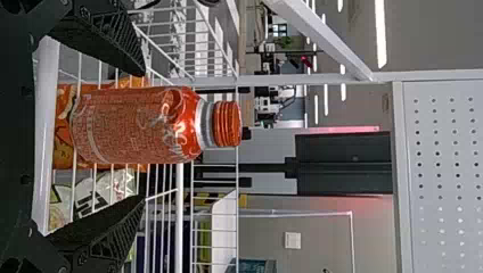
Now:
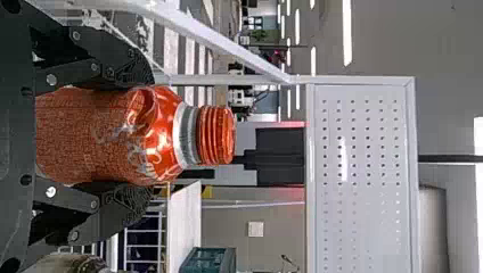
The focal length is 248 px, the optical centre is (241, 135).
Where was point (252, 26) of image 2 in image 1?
[276, 33]
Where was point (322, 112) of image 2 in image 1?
[414, 113]
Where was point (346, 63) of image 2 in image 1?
[381, 64]
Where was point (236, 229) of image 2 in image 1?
[272, 239]
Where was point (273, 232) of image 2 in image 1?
[311, 244]
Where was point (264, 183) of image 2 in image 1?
[304, 192]
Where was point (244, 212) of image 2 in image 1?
[280, 222]
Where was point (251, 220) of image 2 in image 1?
[287, 230]
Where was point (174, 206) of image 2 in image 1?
[216, 216]
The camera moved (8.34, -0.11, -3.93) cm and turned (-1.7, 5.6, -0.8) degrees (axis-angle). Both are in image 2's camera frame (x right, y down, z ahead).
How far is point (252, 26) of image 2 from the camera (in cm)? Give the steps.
Same point in image 1: (276, 33)
Lens distortion: small
Corrected for the turn = (276, 33) rotated by (1.7, -5.6, 0.8) degrees = (253, 26)
Disparity in x = 253 - 252 = 1 px, too small to triangulate
Depth by eye ≈ 796.1 cm
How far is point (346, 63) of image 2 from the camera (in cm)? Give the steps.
Same point in image 1: (381, 64)
Lens distortion: small
Corrected for the turn = (381, 64) rotated by (1.7, -5.6, 0.8) degrees = (353, 61)
Disparity in x = 353 - 346 = 7 px, too small to triangulate
Depth by eye ≈ 379.7 cm
